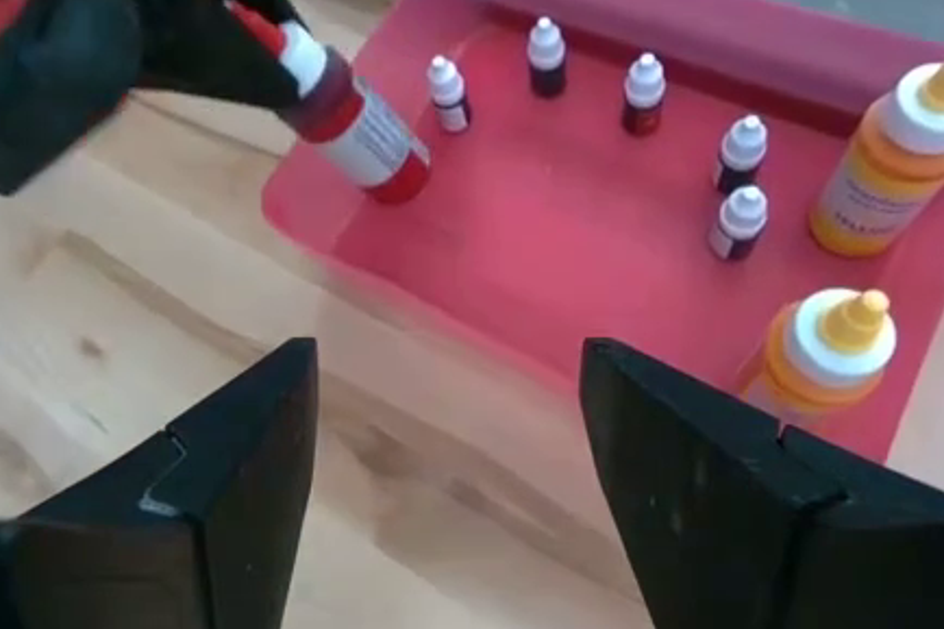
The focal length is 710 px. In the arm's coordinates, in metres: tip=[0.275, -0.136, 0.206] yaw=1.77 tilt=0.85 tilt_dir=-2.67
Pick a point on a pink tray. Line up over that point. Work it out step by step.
Pink tray: pixel (575, 238)
Going straight down, the gripper lands at: (574, 513)
Offset right in the picture ≈ 0.014 m
Offset up in the picture ≈ 0.126 m
Picture right, in the arm's axes = (cos(yaw), sin(yaw)) = (cos(1.77), sin(1.77)) = (-0.198, 0.980)
Picture up, in the arm's axes = (-sin(yaw), cos(yaw)) = (-0.980, -0.198)
Move = offset right × picture right + offset up × picture up = 0.014 × (-0.198, 0.980) + 0.126 × (-0.980, -0.198) = (-0.126, -0.011) m
Target = tip + move = (0.275, -0.136) + (-0.126, -0.011) = (0.149, -0.147) m
Distance to move = √((-0.126)² + (-0.011)²) = 0.126 m
Already lined up (within 0.02 m)? 0.126 ≥ 0.02, so no
